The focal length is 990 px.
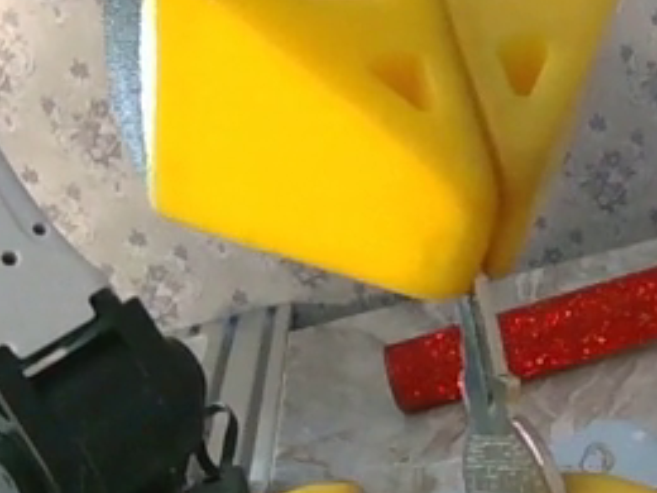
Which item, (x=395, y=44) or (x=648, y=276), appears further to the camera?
(x=648, y=276)

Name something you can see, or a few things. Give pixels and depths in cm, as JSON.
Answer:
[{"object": "key", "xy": [491, 443], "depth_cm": 9.3}]

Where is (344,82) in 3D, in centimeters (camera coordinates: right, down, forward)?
(0.1, -1.2, 7.3)

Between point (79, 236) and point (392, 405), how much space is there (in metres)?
0.28

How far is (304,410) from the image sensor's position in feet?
1.99

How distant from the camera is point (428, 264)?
76 millimetres

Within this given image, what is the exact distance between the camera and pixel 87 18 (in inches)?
26.16

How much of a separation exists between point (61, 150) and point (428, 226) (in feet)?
2.15

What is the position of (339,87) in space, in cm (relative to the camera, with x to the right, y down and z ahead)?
(0.1, -1.2, 7.3)

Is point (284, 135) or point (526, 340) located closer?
point (284, 135)

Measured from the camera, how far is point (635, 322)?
0.53 metres

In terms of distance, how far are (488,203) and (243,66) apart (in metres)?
0.02

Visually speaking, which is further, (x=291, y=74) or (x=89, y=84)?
(x=89, y=84)

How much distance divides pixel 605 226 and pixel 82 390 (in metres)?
0.43

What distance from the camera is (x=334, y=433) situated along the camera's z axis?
57.4 centimetres

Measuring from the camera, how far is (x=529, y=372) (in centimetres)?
54.8

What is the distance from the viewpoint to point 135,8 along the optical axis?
81 millimetres

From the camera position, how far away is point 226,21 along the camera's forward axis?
0.243 feet
